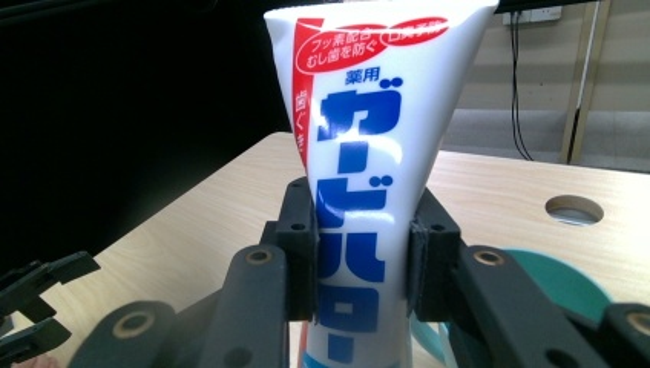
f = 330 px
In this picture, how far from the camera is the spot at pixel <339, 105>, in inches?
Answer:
Estimated at 3.1 in.
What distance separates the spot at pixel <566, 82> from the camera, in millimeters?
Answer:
Somewhere near 1180 mm.
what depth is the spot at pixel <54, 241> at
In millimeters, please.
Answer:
Somewhere near 1043 mm.
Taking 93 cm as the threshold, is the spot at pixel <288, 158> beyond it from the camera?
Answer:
No
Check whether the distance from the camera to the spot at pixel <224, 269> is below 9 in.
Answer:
No
